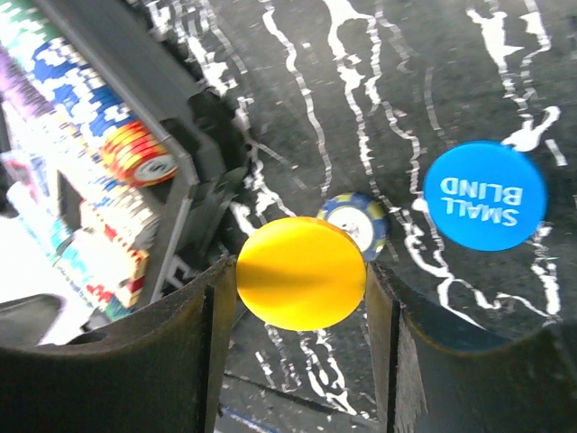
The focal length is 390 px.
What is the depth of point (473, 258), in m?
0.19
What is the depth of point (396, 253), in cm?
21.6
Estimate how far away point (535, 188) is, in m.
0.15
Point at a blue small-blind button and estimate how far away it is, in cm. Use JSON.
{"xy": [484, 182], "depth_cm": 16.2}
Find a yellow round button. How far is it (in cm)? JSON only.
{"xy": [300, 268], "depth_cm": 14.5}
